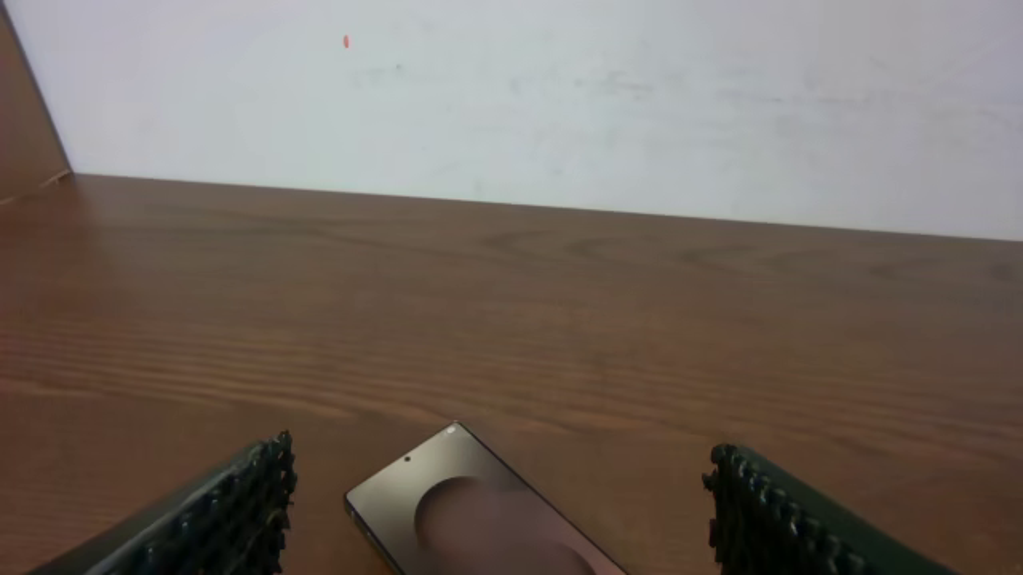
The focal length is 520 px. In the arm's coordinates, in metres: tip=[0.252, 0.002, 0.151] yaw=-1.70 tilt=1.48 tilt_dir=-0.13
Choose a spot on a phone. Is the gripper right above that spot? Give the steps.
Phone: at (453, 518)
Spot straight below the gripper: below the image
Error right in the image ≈ -0.020 m
Error up in the image ≈ 0.095 m
Image right, in the arm's axes = (cos(yaw), sin(yaw)) = (cos(-1.70), sin(-1.70)) = (-0.129, -0.992)
Image up, in the arm's axes = (-sin(yaw), cos(yaw)) = (0.992, -0.129)
Move = error right · image right + error up · image up = -0.020 · (-0.129, -0.992) + 0.095 · (0.992, -0.129) = (0.097, 0.008) m
New position = tip + move = (0.252, 0.002) + (0.097, 0.008) = (0.349, 0.010) m
Length of the move = √(0.097² + 0.008²) = 0.097 m
Lined up (within 0.02 m)? 0.097 ≥ 0.02, so no
